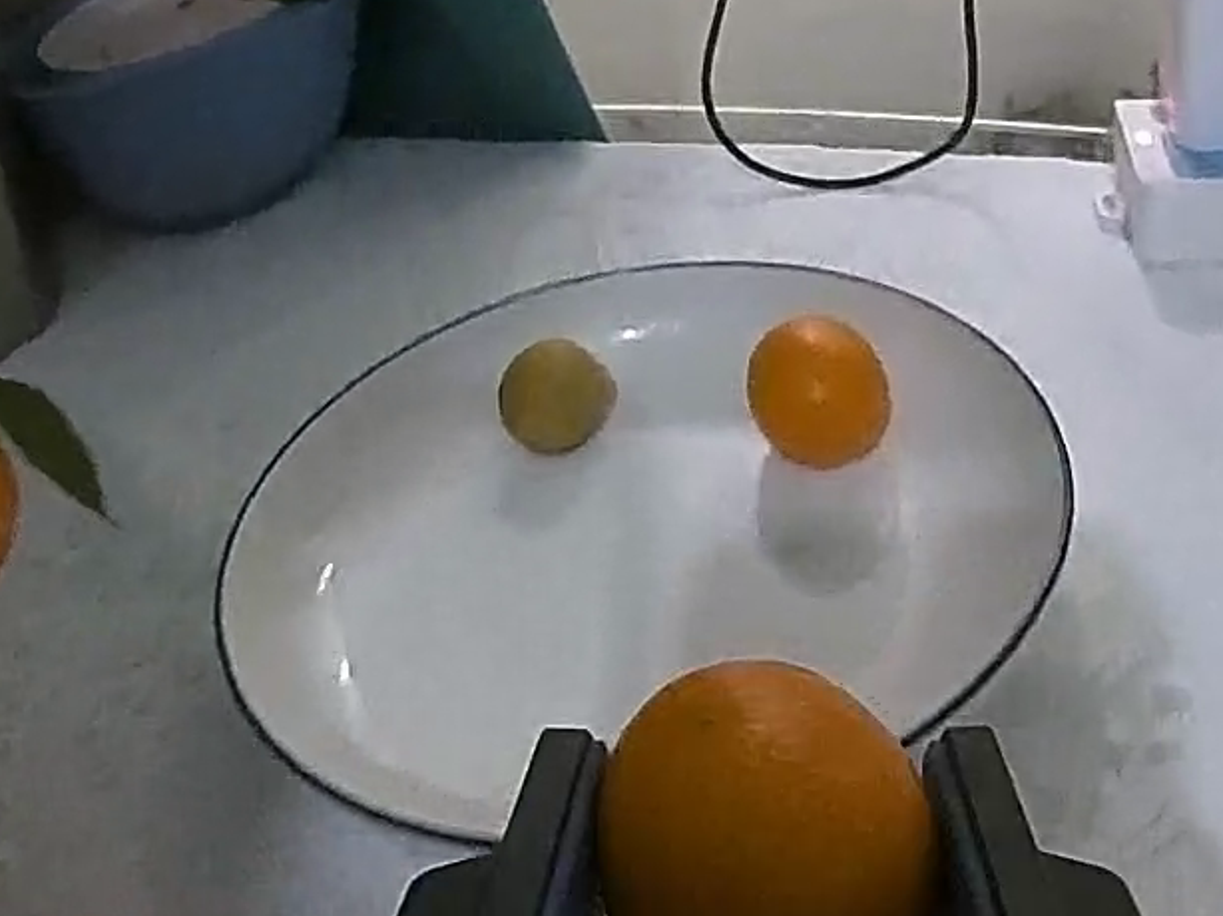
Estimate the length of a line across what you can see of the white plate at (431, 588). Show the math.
True size ≈ 17.7 cm
Edge pixels: (219, 631), (1058, 432)
Apparent size = √((1058 − 219)² + (631 − 432)²) = 862 px
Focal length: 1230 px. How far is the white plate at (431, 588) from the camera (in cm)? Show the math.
Distance = focal length × true size ÷ apparent size = 1230 × 17.7 ÷ 862 = 25.3 cm
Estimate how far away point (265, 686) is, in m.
0.22
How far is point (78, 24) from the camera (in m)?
0.44
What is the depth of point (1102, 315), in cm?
33.1
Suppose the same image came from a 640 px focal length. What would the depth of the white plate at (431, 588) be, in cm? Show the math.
Distance = focal length × true size ÷ apparent size = 640 × 17.7 ÷ 862 = 13.1 cm
